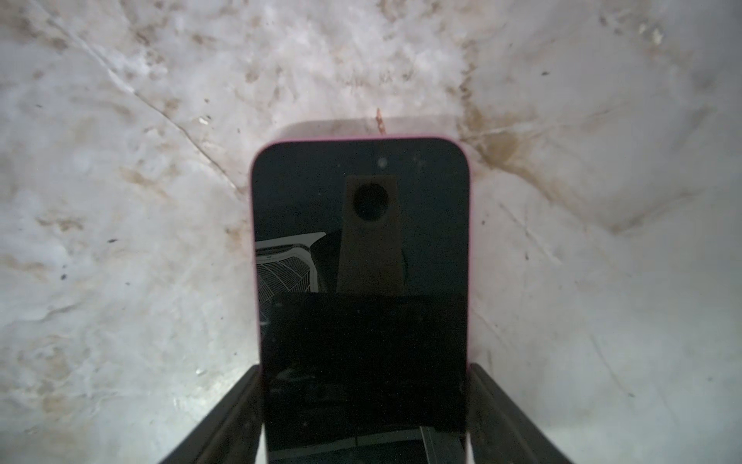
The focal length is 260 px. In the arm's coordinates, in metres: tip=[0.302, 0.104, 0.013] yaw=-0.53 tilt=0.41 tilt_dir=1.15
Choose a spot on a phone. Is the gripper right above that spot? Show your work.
Phone: pixel (351, 302)
Where the gripper would land: (363, 378)
Gap right in the image ~ -0.004 m
Gap up in the image ~ 0.028 m
Image right, in the arm's axes = (cos(yaw), sin(yaw)) = (cos(-0.53), sin(-0.53)) = (0.863, -0.506)
Image up, in the arm's axes = (-sin(yaw), cos(yaw)) = (0.506, 0.863)
Move = gap right * image right + gap up * image up = -0.004 * (0.863, -0.506) + 0.028 * (0.506, 0.863) = (0.011, 0.026) m
Target = tip + move = (0.302, 0.104) + (0.011, 0.026) = (0.313, 0.130) m
Distance to move = sqrt(0.011**2 + 0.026**2) = 0.028 m
Lined up (within 0.02 m)? 0.028 >= 0.02, so no
